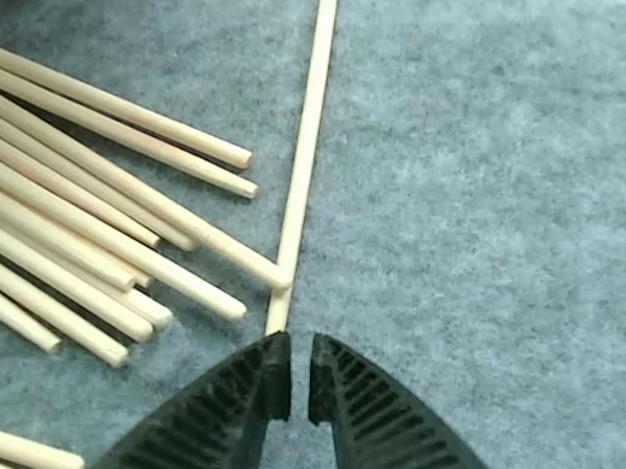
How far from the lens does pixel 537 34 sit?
0.175 meters

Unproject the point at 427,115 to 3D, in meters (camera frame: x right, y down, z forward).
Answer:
(0.036, -0.037, 0.168)

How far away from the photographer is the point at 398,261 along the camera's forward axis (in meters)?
0.156

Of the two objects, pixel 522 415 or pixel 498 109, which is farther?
pixel 498 109

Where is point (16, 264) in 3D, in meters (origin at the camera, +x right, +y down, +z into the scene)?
(-0.084, 0.009, 0.156)

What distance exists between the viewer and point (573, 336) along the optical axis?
148 mm

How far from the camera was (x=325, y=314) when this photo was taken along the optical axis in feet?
0.499

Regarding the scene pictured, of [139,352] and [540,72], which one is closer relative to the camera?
[139,352]

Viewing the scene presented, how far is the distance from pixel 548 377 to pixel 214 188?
0.355 ft

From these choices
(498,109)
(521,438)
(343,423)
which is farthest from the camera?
(498,109)

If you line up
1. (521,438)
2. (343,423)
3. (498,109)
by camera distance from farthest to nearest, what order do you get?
(498,109), (521,438), (343,423)

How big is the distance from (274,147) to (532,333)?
9.2 cm

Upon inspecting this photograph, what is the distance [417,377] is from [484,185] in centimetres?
6.0

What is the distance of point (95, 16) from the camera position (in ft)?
0.600

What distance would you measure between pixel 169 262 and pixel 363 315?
56 mm

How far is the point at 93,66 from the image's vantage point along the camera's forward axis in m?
0.178

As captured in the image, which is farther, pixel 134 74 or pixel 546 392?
pixel 134 74

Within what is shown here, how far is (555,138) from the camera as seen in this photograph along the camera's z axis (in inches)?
6.50

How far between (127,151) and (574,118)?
137 mm

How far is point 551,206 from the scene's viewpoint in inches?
6.26

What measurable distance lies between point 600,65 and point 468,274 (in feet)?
0.267

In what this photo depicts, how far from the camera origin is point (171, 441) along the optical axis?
0.304 feet

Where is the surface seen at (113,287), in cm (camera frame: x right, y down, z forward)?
(-5.4, 1.4, 14.8)
